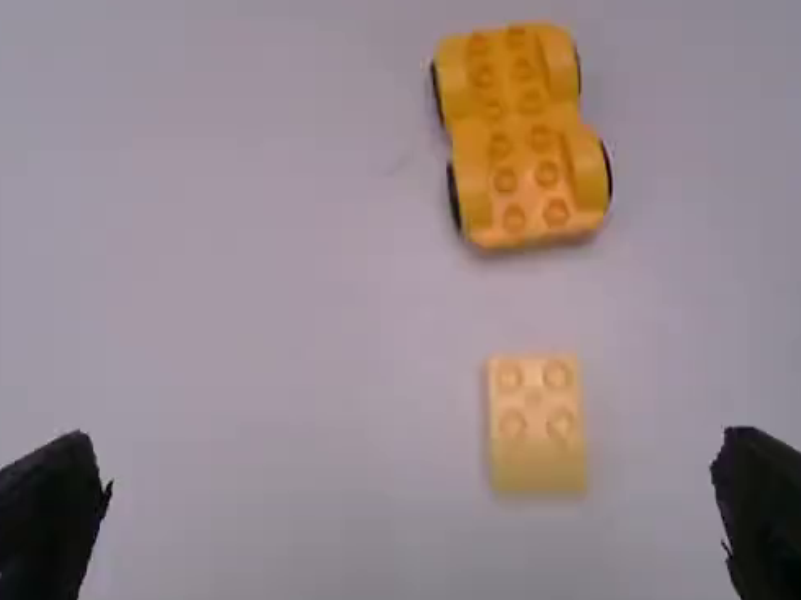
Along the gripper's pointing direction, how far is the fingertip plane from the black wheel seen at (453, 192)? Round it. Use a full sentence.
Along the tool axis, the black wheel seen at (453, 192) sits beyond the tool tip by 16 centimetres.

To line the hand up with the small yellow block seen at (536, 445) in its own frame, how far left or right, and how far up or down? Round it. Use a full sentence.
To center the small yellow block seen at (536, 445) on the tool axis, the gripper moves 4 centimetres to the right and 9 centimetres down.

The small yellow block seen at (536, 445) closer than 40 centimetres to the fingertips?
yes

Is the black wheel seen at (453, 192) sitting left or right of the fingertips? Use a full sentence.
Relative to the end effector, the black wheel seen at (453, 192) falls on the right.

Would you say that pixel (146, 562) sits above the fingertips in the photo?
No.

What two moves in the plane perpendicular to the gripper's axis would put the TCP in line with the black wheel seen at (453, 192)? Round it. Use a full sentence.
The in-plane displacement from the gripper axis to the black wheel seen at (453, 192) amounts to 2 centimetres to the right and 2 centimetres down.

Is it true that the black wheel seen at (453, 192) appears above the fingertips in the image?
Yes.

